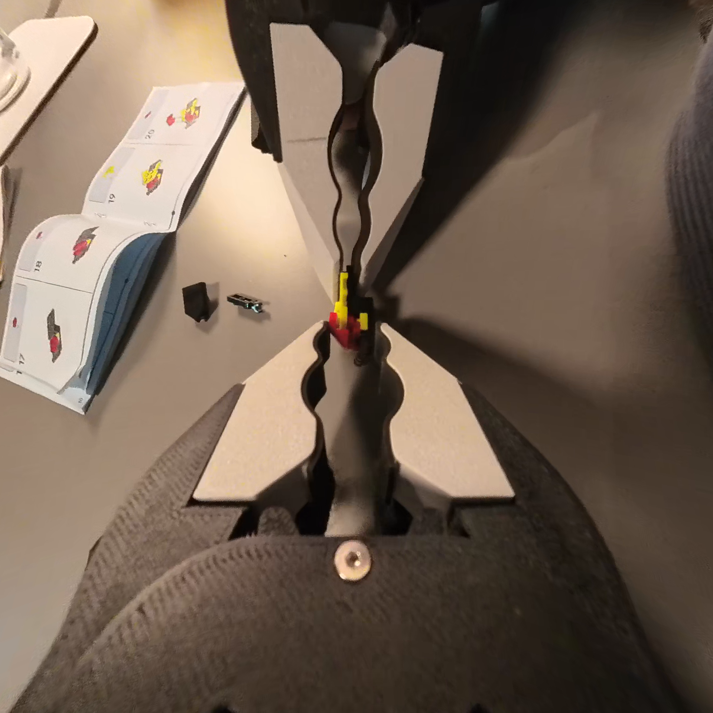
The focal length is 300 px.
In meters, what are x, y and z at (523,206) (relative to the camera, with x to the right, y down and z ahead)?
(0.086, -0.077, 0.155)

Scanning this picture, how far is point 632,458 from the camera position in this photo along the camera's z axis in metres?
0.116

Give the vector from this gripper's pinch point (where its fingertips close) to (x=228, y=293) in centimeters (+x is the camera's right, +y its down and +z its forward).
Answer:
(-7.9, -2.4, 3.4)

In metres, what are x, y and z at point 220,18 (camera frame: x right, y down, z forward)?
(-0.124, -0.308, 0.273)

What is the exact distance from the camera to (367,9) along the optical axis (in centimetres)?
10.9

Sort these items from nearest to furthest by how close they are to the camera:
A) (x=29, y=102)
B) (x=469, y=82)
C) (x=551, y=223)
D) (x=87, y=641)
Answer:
(x=87, y=641)
(x=551, y=223)
(x=469, y=82)
(x=29, y=102)

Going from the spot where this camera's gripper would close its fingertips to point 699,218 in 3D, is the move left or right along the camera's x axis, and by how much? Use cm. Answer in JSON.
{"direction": "right", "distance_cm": 14.0}

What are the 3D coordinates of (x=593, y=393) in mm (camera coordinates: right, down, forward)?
(99, 16, 125)

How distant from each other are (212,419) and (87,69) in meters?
0.452

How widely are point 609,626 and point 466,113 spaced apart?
0.231m

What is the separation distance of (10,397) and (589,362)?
1.139 ft

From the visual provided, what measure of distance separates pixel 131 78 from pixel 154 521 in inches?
16.05

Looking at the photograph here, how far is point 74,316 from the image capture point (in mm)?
185

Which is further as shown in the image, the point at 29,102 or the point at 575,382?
the point at 29,102

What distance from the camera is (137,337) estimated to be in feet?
0.635

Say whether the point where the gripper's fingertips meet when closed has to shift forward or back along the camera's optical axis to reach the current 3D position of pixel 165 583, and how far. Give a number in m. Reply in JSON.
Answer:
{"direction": "back", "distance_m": 0.105}

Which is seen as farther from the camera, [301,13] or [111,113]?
[111,113]

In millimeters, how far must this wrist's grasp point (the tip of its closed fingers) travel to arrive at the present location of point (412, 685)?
128

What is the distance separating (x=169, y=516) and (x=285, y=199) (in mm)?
191

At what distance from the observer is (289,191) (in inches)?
4.94

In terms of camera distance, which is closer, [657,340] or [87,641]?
[87,641]

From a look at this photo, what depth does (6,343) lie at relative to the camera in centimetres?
21.3

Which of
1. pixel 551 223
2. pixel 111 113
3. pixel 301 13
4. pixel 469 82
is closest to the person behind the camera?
pixel 301 13

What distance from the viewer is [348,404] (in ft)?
0.489

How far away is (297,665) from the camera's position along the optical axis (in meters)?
0.040

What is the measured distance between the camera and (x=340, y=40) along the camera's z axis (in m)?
0.123

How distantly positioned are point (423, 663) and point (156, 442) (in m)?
0.177
